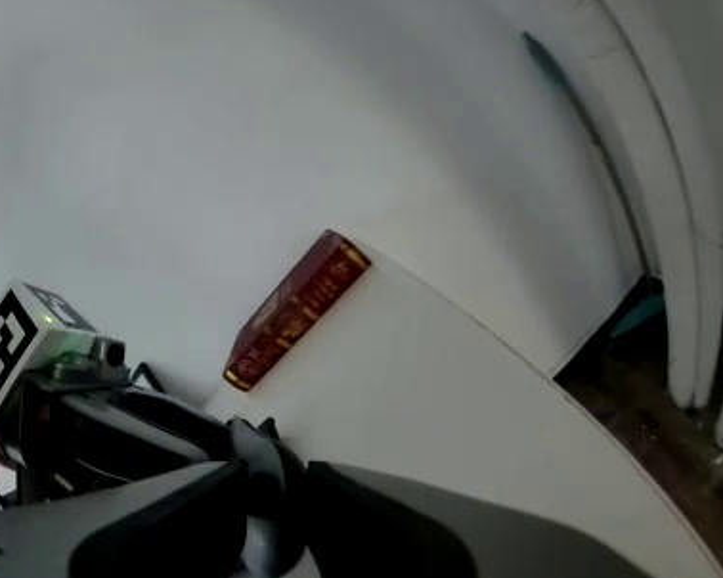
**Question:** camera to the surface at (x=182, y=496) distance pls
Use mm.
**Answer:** 53

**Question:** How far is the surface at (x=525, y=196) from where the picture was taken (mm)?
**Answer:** 608

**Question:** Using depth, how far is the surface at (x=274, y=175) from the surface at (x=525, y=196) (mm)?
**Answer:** 515

